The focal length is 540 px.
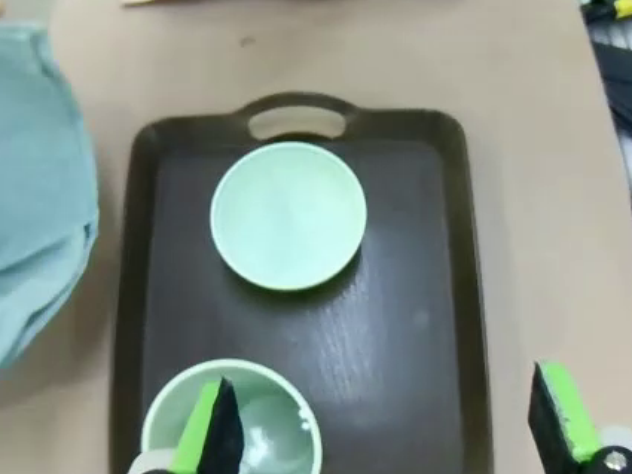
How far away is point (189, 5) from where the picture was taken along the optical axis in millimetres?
530

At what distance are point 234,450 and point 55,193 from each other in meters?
0.305

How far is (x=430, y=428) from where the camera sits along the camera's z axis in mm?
390

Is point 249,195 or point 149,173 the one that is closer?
point 249,195

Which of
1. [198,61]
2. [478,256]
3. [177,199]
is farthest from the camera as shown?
[198,61]

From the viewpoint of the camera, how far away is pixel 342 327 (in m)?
0.417

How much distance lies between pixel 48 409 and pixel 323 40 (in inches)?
16.73

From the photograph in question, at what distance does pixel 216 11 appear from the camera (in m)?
0.525

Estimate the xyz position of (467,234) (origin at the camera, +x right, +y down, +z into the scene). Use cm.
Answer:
(11.9, -0.2, 41.4)

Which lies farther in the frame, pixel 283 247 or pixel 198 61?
pixel 198 61

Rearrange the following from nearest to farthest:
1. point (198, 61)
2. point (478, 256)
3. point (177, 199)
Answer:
point (478, 256) → point (177, 199) → point (198, 61)

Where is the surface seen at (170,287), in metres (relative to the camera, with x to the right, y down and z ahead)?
(-0.120, 0.042, 0.436)

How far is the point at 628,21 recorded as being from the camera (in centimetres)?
67.5

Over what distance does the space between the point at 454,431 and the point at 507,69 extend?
13.33 inches

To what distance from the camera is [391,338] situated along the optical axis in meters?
0.412

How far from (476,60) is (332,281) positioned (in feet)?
0.852

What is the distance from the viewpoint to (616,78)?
24.67 inches

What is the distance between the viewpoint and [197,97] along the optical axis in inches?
19.41

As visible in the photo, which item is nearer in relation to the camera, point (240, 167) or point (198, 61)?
point (240, 167)

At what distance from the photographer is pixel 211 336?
0.421 metres

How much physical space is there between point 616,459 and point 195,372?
20.4 cm

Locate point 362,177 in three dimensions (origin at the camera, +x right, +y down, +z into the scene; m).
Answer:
(0.039, -0.050, 0.455)

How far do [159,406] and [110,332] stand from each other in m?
0.202
